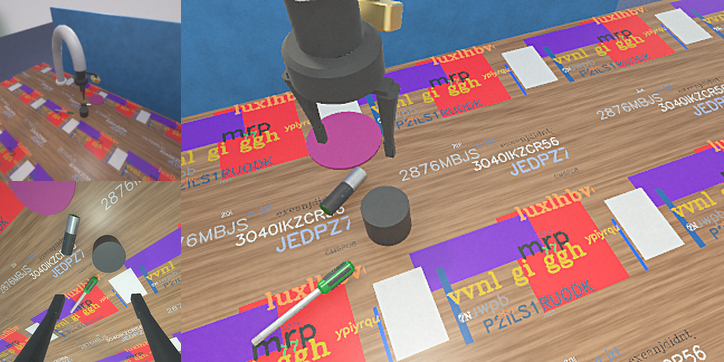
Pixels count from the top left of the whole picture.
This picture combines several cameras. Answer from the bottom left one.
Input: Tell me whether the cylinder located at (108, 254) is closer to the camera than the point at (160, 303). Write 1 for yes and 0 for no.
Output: 1
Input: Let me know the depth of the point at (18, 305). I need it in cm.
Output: Approx. 32.4 centimetres
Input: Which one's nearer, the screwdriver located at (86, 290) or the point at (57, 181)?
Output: The point at (57, 181)
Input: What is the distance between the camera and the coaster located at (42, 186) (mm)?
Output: Approx. 188 millimetres
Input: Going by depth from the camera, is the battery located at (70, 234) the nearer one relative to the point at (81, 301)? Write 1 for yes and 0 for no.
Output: 1
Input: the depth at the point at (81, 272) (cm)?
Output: Approx. 26.5 centimetres
